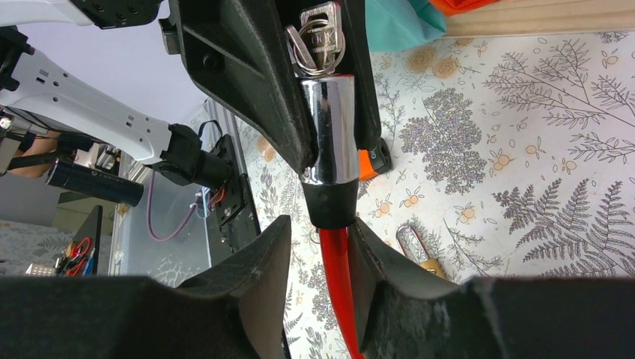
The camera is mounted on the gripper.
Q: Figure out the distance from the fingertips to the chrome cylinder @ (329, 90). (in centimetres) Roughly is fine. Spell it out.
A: six centimetres
